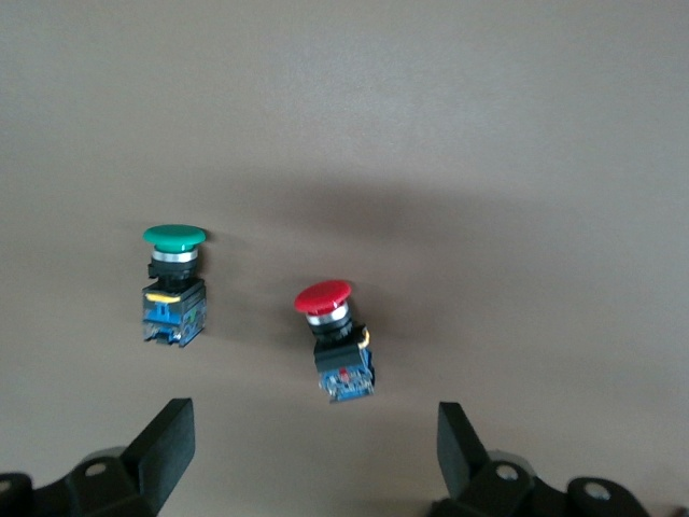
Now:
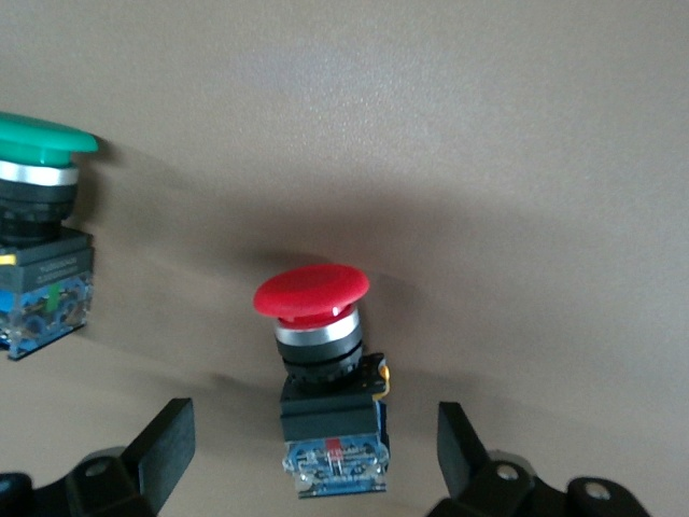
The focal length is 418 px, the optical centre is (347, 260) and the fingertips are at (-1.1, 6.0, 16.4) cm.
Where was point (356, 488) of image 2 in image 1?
[358, 394]
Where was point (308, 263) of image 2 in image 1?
[319, 280]
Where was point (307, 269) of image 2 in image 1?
[318, 285]
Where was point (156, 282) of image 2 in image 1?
[239, 300]
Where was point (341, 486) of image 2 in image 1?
[350, 394]
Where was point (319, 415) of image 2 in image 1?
[334, 358]
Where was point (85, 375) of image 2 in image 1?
[208, 354]
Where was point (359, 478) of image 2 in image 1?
[358, 389]
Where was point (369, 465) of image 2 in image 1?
[363, 381]
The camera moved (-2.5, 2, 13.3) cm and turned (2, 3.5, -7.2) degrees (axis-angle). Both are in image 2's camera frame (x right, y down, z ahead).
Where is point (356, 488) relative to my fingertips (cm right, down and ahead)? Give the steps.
Match in image 1: (358, 394)
Lens distortion: small
With the camera's turn undone = (358, 394) rotated by (-2, -3.5, 7.2) degrees = (314, 409)
Parallax in y = 409 - 488 = -79 px
Pixels from centre = 409 - 260 = 149 px
Depth = (focal length * move down - pixels from centre * move ahead) / parallax = (418 * 2 - 149 * 13.3) / (-79) = (836 - 1981.7) / (-79) = -1145.7 / (-79) = 14.5 cm
Right of the camera = (x - centre x) * depth / focal length = (356 - 347) * 14.5 / 418 = 0.3 cm
Down from the camera = (y - centre y) * depth / focal length = (488 - 260) * 14.5 / 418 = 7.9 cm
From the fingertips = (right, down, depth) - fingertips = (0.3, 7.9, 14.5) - (-1.1, 6.0, 16.4) = (1.4, 1.9, -1.9) cm
Would the fingertips close on that exact spot? maybe
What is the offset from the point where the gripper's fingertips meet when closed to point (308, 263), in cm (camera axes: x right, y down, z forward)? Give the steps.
Match in image 1: (319, 280)
Lens distortion: small, but the point shifts too little to triangulate reliably
Depth: about 15.6 cm
Right of the camera = (x - centre x) * depth / focal length = (308 - 347) * 15.6 / 418 = -1.5 cm
Down from the camera = (y - centre y) * depth / focal length = (263 - 260) * 15.6 / 418 = 0.1 cm
From the fingertips = (right, down, depth) - fingertips = (-1.5, 0.1, 15.6) - (-1.1, 6.0, 16.4) = (-0.4, -5.9, -0.8) cm
Would the fingertips close on that exact spot? no
